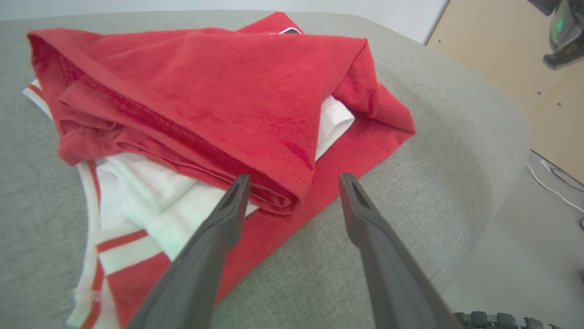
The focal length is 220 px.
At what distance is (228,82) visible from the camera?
12.7 centimetres

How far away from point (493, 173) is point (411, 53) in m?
0.280

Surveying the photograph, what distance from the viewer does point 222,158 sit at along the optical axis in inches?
4.47

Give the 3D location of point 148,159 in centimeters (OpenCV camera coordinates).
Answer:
(-7.8, -0.8, 11.8)

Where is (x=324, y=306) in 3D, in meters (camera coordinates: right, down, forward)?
(0.016, 0.065, 0.108)

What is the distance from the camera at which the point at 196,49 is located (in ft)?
0.417

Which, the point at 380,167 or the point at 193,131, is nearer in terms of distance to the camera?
the point at 193,131

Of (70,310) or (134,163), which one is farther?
(134,163)

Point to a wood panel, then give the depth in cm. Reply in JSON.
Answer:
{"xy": [492, 50], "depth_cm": 95.6}

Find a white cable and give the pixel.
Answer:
(554, 191)

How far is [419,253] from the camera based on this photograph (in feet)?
0.467

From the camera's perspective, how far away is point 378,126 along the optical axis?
18.9 centimetres

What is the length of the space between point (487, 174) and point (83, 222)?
0.318 metres

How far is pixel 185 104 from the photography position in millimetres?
119

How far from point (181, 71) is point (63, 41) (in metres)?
0.069

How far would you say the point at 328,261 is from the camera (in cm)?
12.2

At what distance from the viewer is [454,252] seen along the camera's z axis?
15.3 cm

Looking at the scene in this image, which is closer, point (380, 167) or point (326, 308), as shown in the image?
point (326, 308)

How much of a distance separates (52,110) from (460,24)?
146.2 cm
